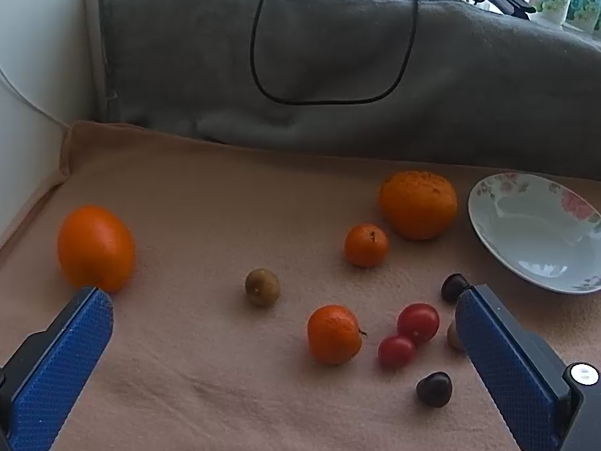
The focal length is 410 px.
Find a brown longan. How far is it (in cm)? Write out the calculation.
Pixel: (262, 286)
Opposite edges: (259, 269), (266, 309)
Apparent size = √((266 − 259)² + (309 − 269)²) = 41 px
True size ≈ 3.1 cm
Depth = focal length × true size ÷ apparent size = 410 × 3.1 ÷ 41 = 31.0 cm
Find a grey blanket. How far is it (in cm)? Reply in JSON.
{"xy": [393, 74], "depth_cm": 39.7}
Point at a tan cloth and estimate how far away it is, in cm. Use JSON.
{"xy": [227, 446], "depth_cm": 20.2}
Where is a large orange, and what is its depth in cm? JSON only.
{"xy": [96, 248], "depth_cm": 27.5}
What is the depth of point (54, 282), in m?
0.29
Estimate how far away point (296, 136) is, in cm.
43.8
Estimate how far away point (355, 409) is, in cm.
22.7
